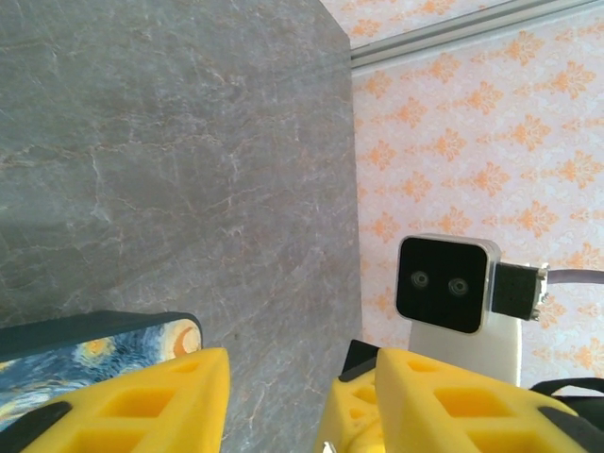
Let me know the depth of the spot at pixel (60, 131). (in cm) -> 22.5 centimeters.
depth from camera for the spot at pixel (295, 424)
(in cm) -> 45.3 centimeters.
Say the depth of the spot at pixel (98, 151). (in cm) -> 24.6 centimeters.
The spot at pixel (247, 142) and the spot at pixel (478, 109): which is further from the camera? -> The spot at pixel (478, 109).
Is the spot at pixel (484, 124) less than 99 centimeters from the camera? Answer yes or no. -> Yes.
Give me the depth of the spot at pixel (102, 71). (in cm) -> 25.1 centimeters.
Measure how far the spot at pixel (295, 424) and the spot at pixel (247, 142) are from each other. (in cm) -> 34.0 centimeters.
